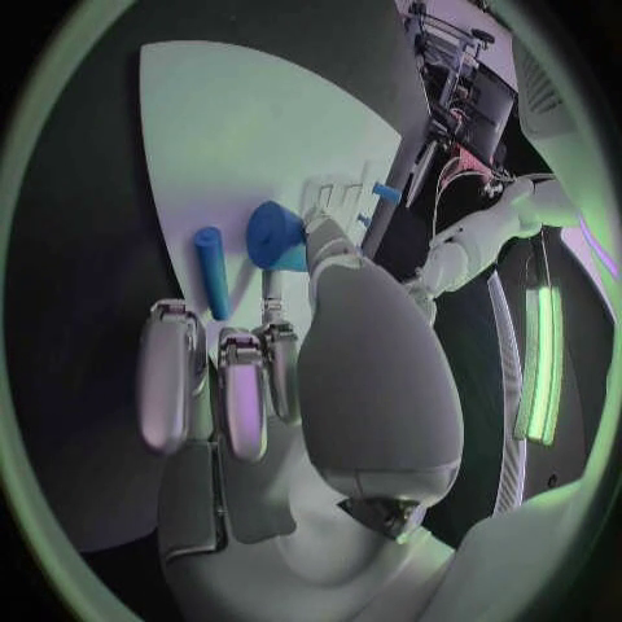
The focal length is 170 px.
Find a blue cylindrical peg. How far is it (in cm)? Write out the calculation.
Position in the image: (213, 271)
Edge pixels: (205, 227), (221, 320)
Span in the image = sqrt((221 - 205)^2 + (320 - 227)^2) = 94 px
Actual span: about 4.8 cm
Depth = focal length * actual span / span in the image = 170 * 4.8 / 94 = 8.7 cm
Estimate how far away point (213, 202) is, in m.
0.077
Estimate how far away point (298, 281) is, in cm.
21.7
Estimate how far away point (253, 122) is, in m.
0.067
